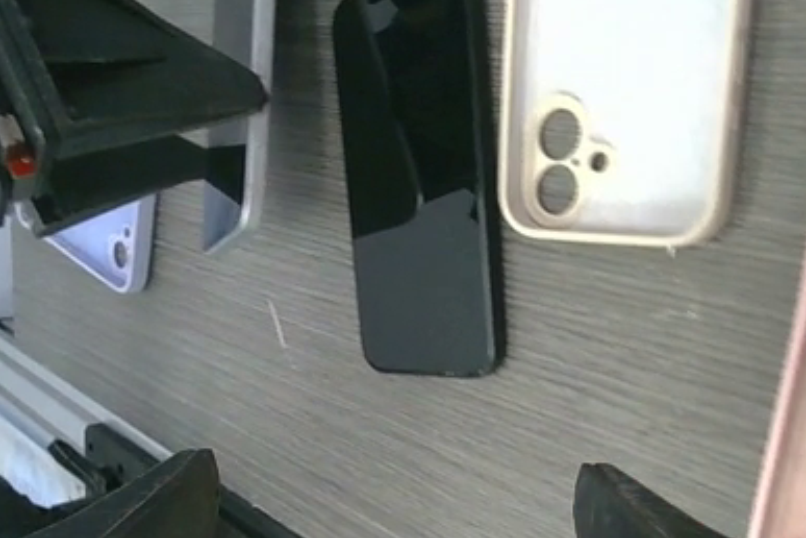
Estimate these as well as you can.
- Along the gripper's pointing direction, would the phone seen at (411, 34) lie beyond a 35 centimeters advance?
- No.
